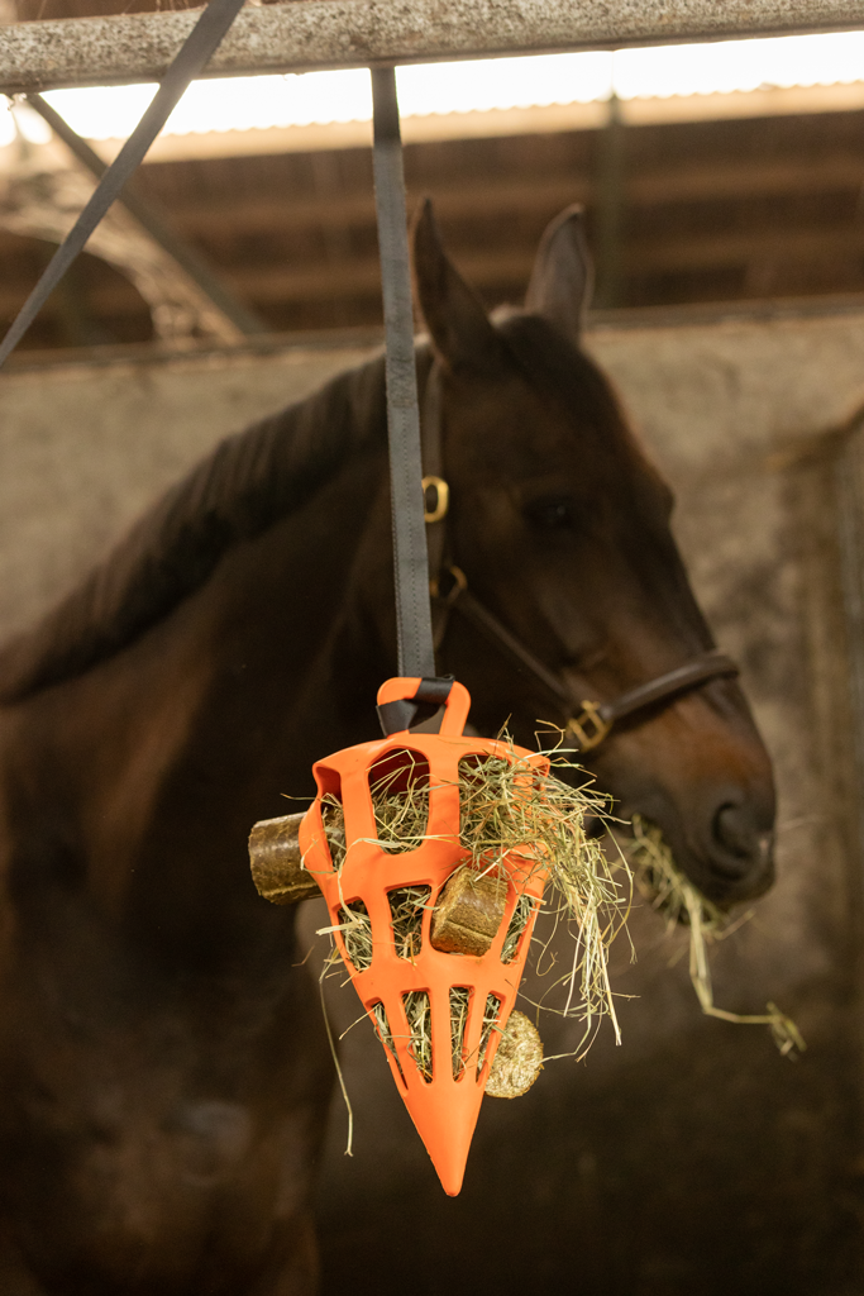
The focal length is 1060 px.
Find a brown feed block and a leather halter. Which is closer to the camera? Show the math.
Brown feed block: at (280, 861), depth ≈ 74.9 cm
Leather halter: at (507, 642), depth ≈ 110.4 cm
Depths: 74.9 < 110.4
Closer to the camera: brown feed block
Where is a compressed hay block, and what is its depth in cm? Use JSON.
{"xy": [516, 1059], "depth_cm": 74.1}
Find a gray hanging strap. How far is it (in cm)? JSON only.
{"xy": [402, 389], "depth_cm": 85.5}
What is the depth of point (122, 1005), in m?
1.17
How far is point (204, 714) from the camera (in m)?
1.19
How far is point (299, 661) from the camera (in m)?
1.19
